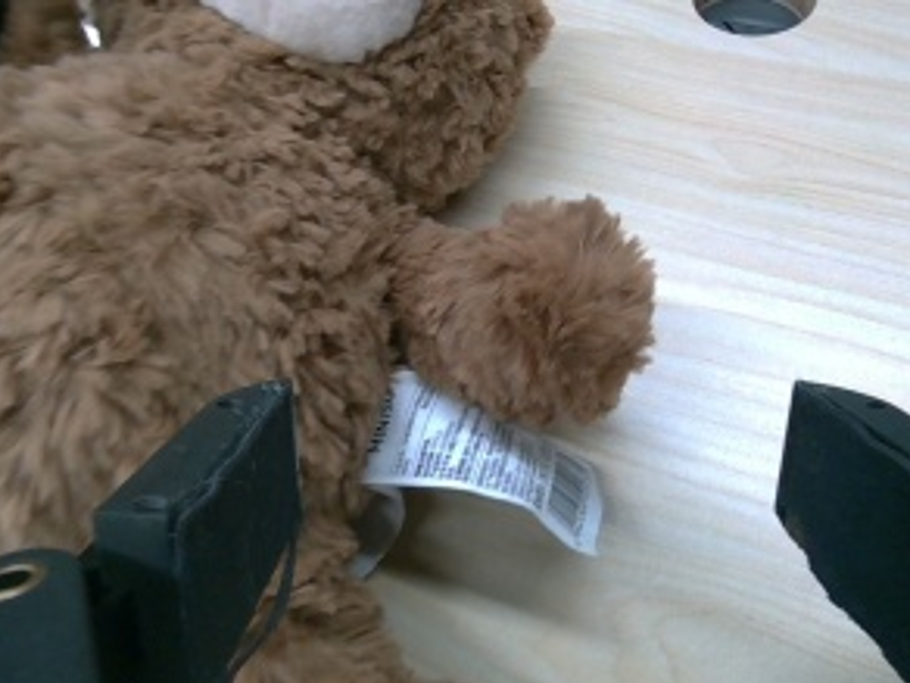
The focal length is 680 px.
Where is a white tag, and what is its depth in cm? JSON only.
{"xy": [490, 460], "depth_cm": 17.4}
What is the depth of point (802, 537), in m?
0.09
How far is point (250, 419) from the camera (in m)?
0.09
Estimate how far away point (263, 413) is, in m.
0.09
